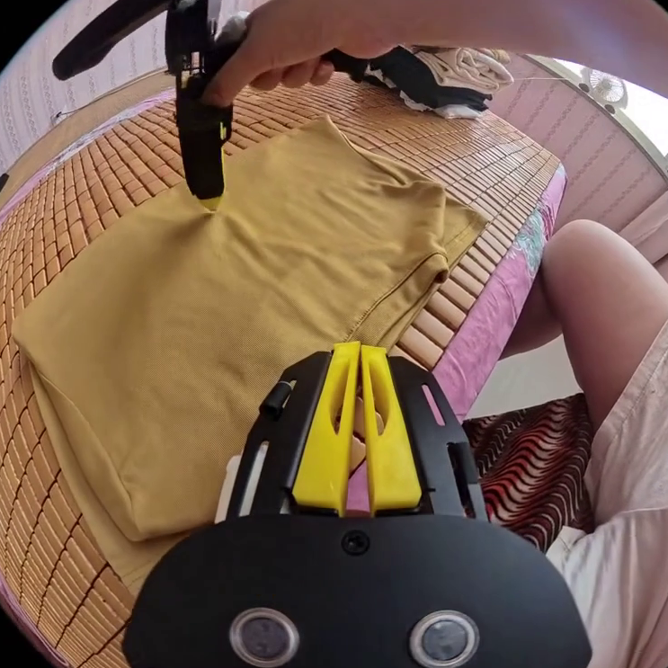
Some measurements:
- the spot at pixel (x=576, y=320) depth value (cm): 23.9
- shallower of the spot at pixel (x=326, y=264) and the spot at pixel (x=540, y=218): spot at pixel (x=326, y=264)
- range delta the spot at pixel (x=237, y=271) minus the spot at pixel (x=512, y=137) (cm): -33.1
